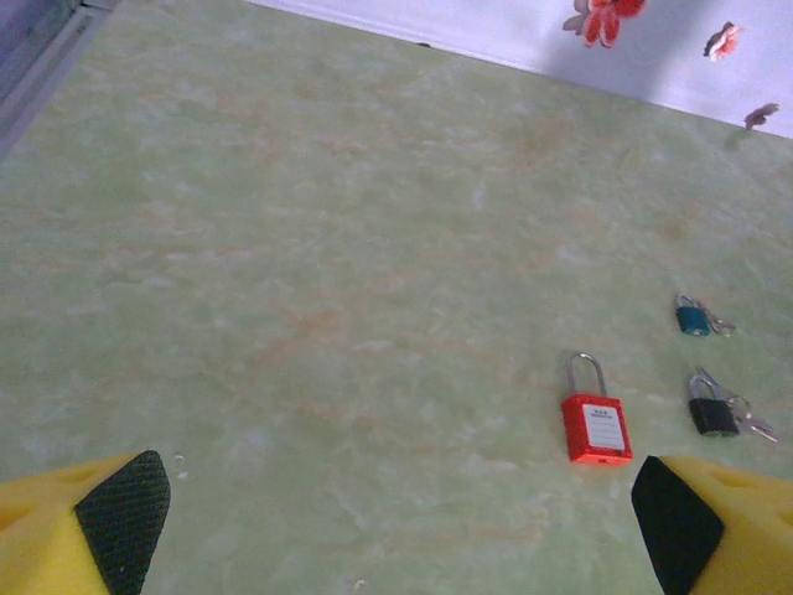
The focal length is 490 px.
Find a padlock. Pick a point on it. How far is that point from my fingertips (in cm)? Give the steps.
Where the fingertips would meet: pixel (402, 449), depth ≈ 9.5 cm
Padlock: pixel (596, 428), depth ≈ 34.2 cm
Forward = object depth − fingertip depth = 34.2 − 9.5 = 24.7 cm
Right of the fingertips ≈ 14.0 cm
Down from the fingertips ≈ 6.3 cm
Straight-line distance = √(forward² + right² + down²) = √(24.7² + 14.0² + 6.3²) = 29.1 cm
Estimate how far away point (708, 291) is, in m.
0.480
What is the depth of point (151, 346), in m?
0.321
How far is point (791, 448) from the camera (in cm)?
39.8
